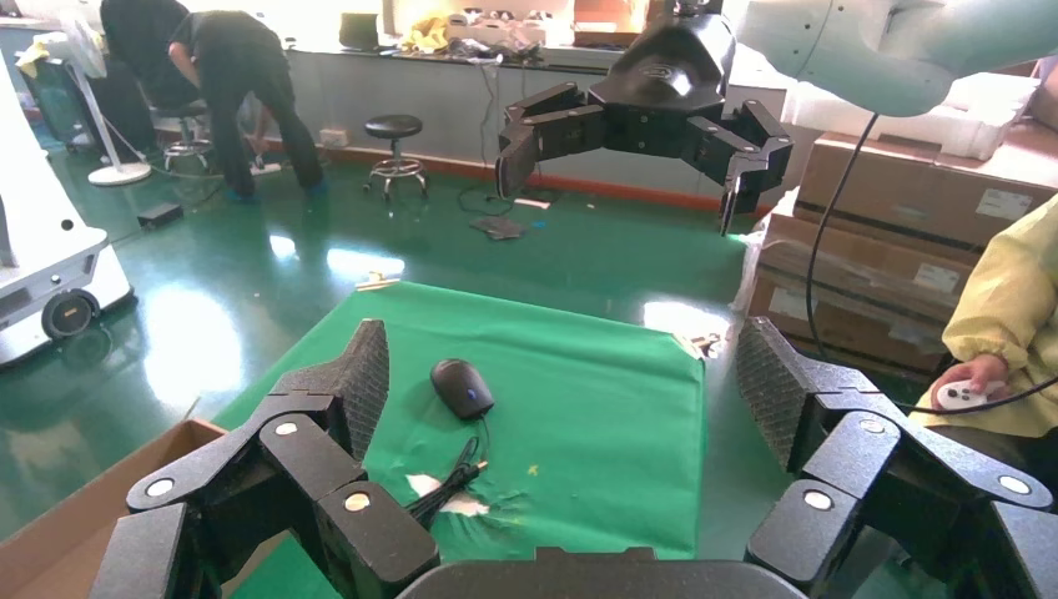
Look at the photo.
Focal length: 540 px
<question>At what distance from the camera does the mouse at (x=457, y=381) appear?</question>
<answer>27.7 in</answer>
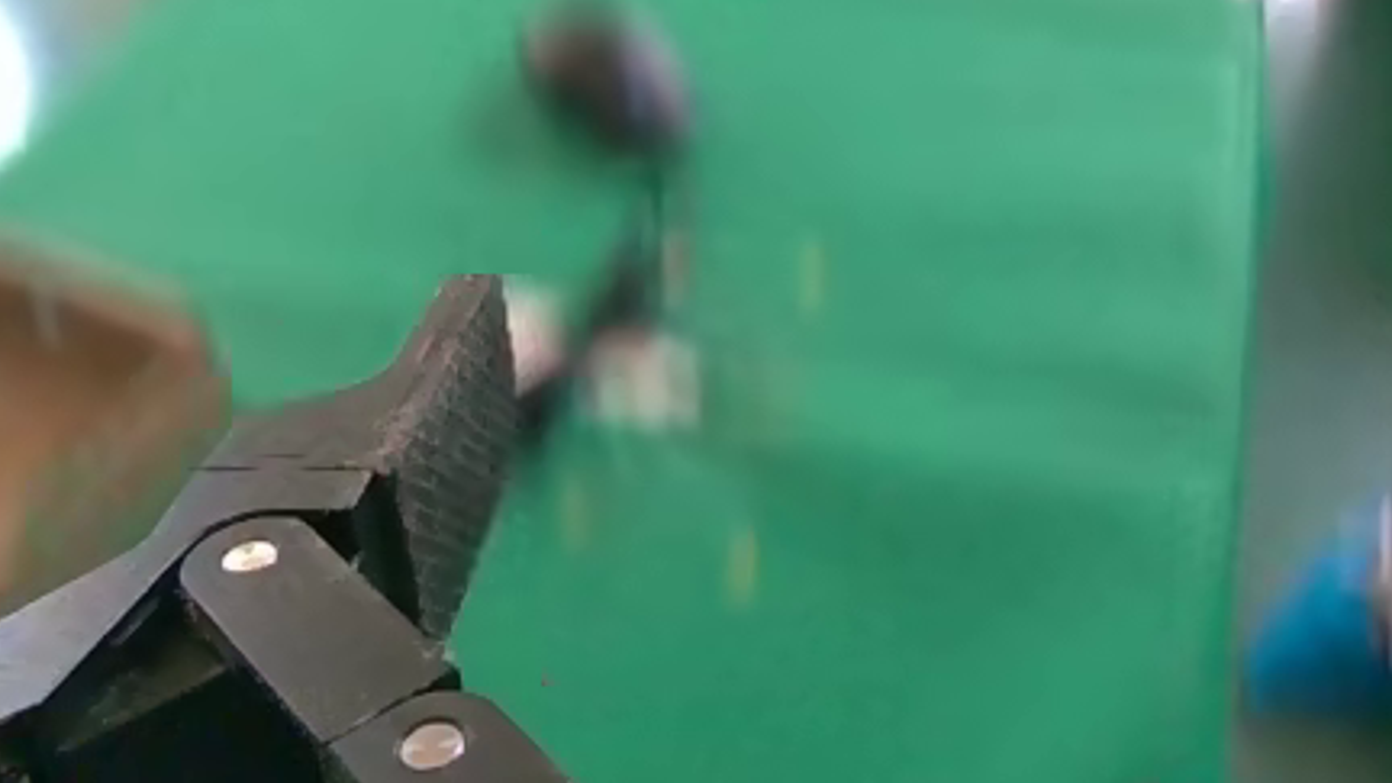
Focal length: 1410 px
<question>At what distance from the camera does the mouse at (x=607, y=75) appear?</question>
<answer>25.9 in</answer>
